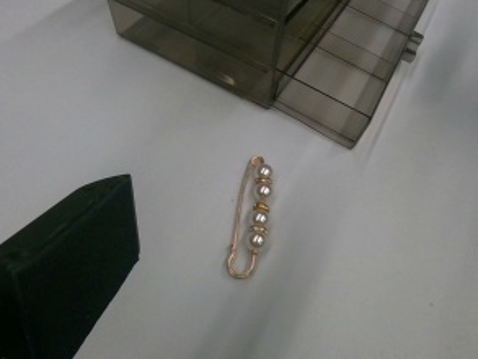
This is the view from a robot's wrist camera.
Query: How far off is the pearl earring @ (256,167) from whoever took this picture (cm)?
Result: 22.8 cm or so.
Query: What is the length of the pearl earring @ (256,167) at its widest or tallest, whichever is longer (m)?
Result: I make the pearl earring @ (256,167) about 0.077 m.
